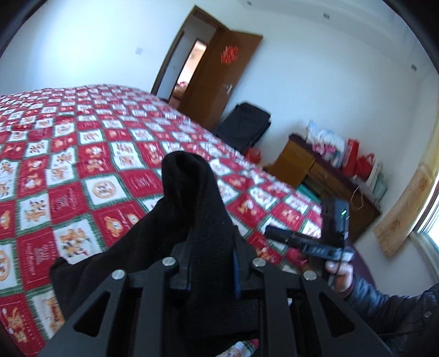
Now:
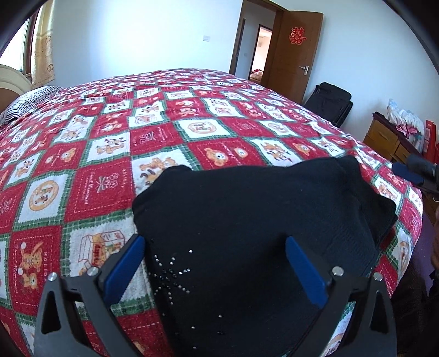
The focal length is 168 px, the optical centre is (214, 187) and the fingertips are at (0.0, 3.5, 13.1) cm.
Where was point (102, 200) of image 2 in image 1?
[43, 271]
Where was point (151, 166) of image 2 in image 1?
[68, 238]
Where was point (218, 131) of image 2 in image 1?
[117, 193]
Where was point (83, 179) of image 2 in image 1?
[24, 250]
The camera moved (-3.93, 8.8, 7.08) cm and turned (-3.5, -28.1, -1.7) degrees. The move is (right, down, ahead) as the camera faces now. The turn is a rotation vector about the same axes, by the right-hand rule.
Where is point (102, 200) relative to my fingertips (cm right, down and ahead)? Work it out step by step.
Match in image 1: (43, 271)
Lens distortion: too large to triangulate
Depth ≈ 15.1 cm
Right of the camera ≈ -12.0 cm
Down from the camera ≈ 1.4 cm
From the fingertips = (right, down, depth) − fingertips = (-12.0, 1.4, 15.1) − (0.0, 3.5, 13.1) = (-12.0, -2.1, 2.0) cm
Between the fingers? no
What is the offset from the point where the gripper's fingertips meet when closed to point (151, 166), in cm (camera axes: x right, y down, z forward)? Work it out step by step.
Match in image 1: (68, 238)
Lens distortion: too large to triangulate
Depth ≈ 20.3 cm
Right of the camera ≈ -8.0 cm
Down from the camera ≈ -2.7 cm
From the fingertips = (right, down, depth) − fingertips = (-8.0, -2.7, 20.3) − (0.0, 3.5, 13.1) = (-8.0, -6.2, 7.2) cm
Between the fingers? no
